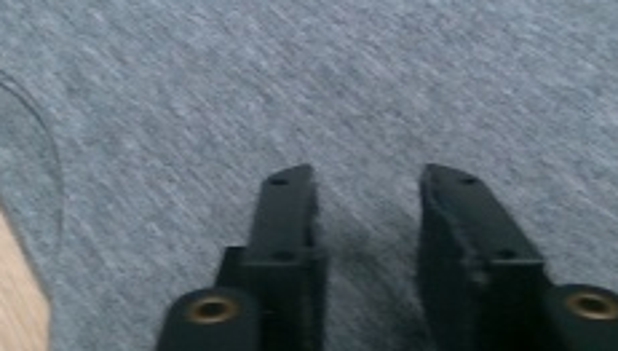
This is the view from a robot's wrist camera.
what is distance of the spot at pixel (506, 338) to the camera
Round it. Say it as you would aloud.
Eight centimetres
For the log: distance between the cloth at (357, 14) and the spot at pixel (1, 20)? Round it. Say it as you would aloud.
Ten centimetres
Give me the depth of the spot at pixel (218, 54). Round it. Say it as you would aloud.
Sixteen centimetres
